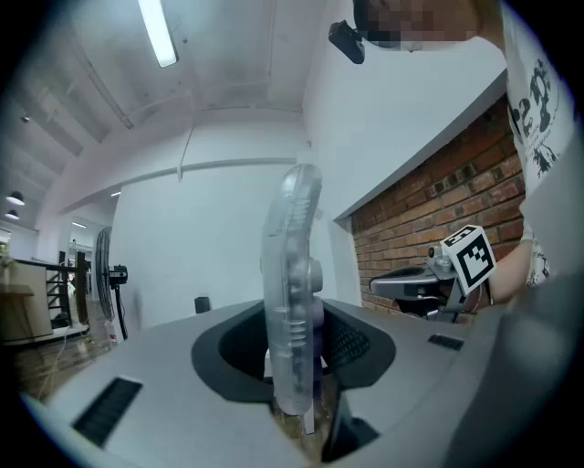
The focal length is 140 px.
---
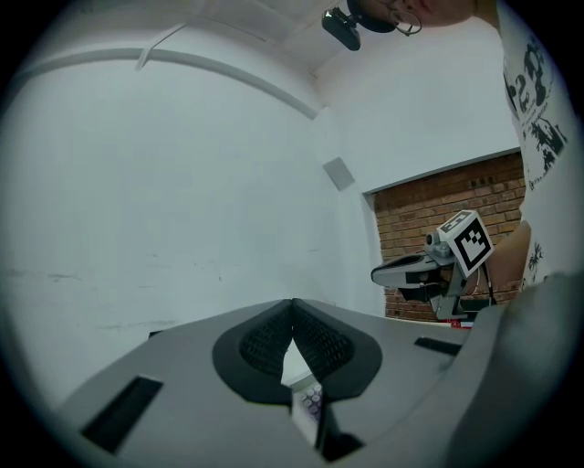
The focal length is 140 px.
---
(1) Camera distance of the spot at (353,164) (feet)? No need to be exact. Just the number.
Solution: 3
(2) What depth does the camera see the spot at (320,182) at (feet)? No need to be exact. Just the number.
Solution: 3
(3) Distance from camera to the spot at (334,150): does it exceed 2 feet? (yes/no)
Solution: yes
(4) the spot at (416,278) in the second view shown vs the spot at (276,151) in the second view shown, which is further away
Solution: spot at (276,151) in the second view shown
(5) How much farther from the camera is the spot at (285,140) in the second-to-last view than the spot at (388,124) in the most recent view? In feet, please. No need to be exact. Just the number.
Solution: 2
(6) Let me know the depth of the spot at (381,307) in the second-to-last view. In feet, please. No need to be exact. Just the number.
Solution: 3
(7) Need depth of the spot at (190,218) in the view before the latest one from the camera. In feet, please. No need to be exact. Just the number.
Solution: 4
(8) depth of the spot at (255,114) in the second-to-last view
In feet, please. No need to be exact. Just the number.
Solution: 5
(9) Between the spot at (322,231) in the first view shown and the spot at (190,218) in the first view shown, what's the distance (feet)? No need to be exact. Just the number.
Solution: 4
